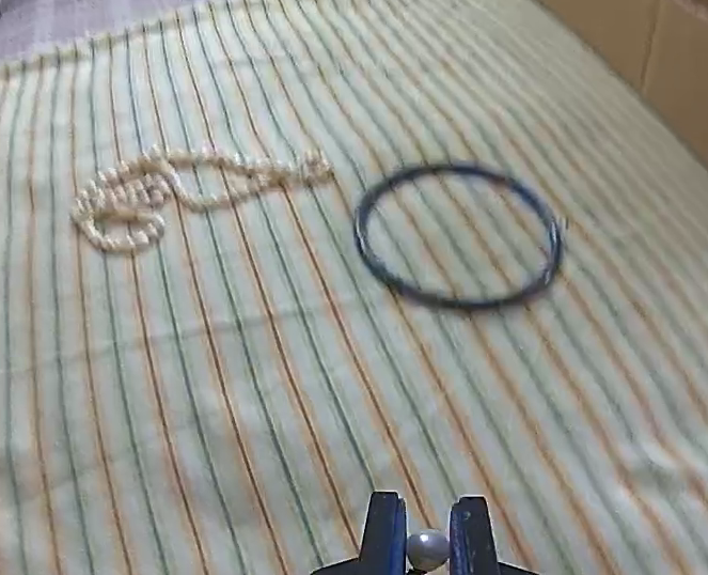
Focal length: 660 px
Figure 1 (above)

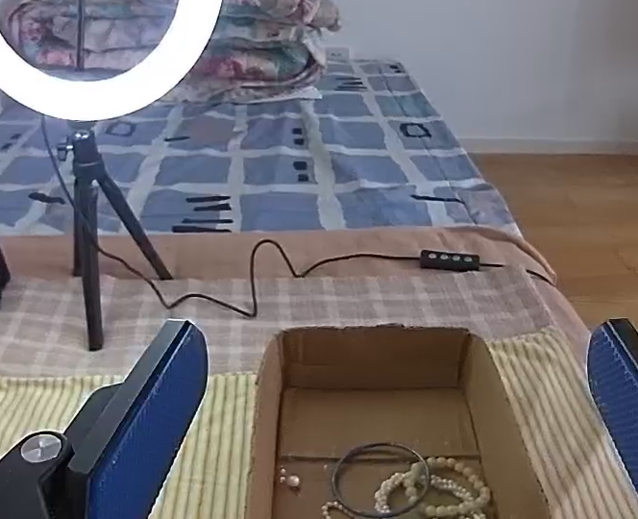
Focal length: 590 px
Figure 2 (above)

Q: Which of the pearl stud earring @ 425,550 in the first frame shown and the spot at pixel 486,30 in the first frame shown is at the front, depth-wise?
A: pearl stud earring @ 425,550 in the first frame shown
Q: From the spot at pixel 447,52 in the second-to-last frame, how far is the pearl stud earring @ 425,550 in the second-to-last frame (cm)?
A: 24.8
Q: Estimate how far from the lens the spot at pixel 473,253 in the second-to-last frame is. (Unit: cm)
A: 21.2
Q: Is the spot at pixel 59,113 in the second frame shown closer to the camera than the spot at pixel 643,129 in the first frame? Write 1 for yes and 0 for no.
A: 0
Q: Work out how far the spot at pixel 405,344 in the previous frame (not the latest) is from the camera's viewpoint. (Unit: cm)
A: 18.8
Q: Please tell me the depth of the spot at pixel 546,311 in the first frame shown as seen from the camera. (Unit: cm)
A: 19.8
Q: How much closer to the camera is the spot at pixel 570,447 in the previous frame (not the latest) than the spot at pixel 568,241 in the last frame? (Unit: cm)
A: 121.3
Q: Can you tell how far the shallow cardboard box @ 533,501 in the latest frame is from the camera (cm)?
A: 33.4
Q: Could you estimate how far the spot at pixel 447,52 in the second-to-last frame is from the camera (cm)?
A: 30.3
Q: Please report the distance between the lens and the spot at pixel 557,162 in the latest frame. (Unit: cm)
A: 180.3
